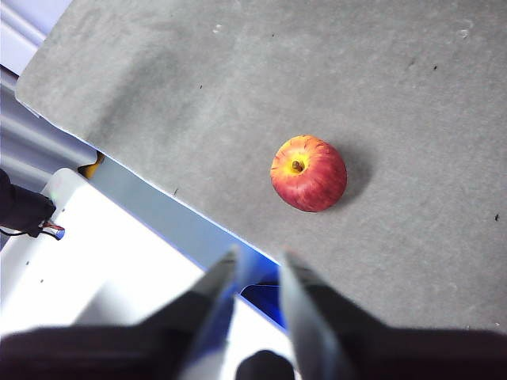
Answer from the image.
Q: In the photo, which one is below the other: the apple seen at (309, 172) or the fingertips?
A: In the photo, the fingertips are below the apple seen at (309, 172).
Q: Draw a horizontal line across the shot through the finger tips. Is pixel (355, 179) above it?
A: Yes.
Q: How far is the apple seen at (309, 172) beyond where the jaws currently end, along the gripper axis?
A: The apple seen at (309, 172): 0.189m.
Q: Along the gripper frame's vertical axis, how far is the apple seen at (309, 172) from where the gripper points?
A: Move 0.029m down.
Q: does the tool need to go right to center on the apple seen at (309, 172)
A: yes
